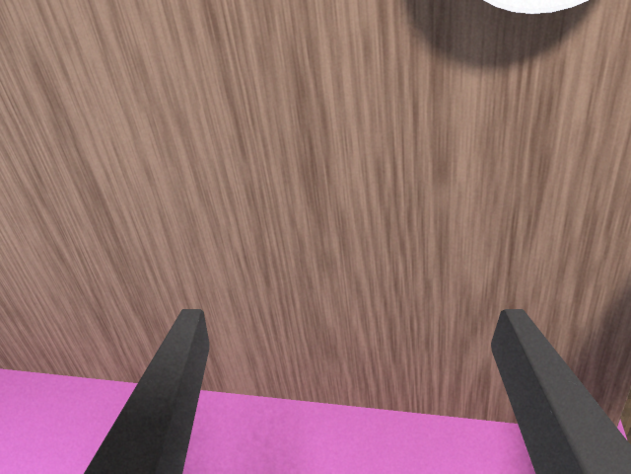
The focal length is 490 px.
The camera sees pixel (227, 194) at a depth of 49.5 cm.
The distance of pixel (218, 309) from pixel (38, 411) is about 34.0 cm.
As far as I can tell, pixel (406, 430) is 60.3 cm from the camera.
Looking at pixel (374, 276) and pixel (38, 411), what sits nearer the lens is pixel (374, 276).
The range from the camera to pixel (143, 103) is 45.7 cm.
Pixel (575, 345) is at a depth of 50.6 cm.
